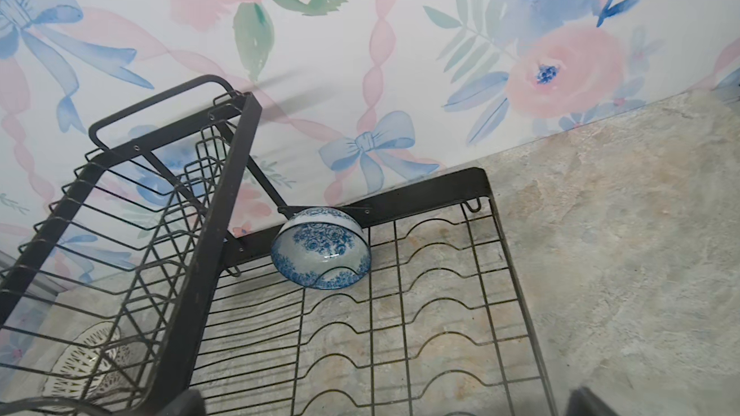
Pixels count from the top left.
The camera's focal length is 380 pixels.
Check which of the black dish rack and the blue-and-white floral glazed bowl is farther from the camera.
the blue-and-white floral glazed bowl
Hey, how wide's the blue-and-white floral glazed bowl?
about 11.6 cm
